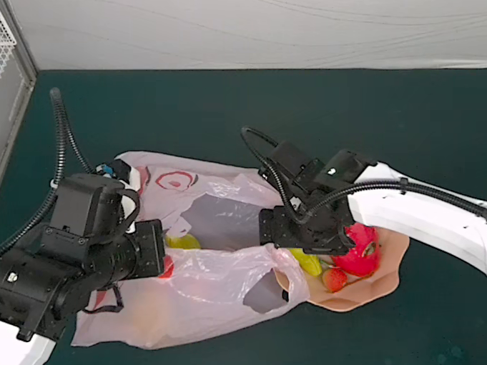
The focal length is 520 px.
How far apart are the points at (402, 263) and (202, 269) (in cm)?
36.0
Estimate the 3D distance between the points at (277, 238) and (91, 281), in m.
0.320
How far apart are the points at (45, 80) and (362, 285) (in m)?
0.864
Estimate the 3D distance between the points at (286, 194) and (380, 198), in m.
0.147
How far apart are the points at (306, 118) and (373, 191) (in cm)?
59.5
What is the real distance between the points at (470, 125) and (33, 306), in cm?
97.3
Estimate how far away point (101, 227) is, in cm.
54.5
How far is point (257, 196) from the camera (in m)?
0.839
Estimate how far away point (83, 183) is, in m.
0.533
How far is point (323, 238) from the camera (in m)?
0.737
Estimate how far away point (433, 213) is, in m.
0.547
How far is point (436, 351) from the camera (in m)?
0.838
